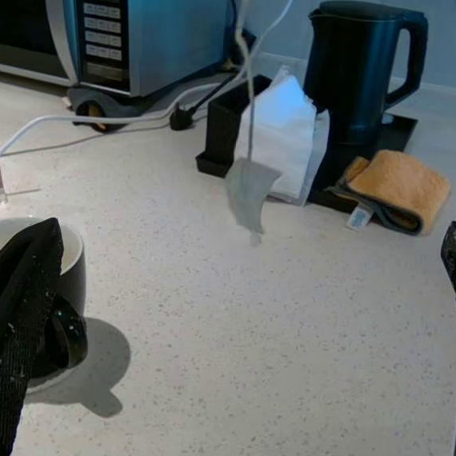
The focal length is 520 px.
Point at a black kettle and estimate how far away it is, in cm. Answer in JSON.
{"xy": [358, 27], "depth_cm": 68.9}
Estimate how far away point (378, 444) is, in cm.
36.2
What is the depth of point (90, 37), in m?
0.780
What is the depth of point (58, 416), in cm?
36.0
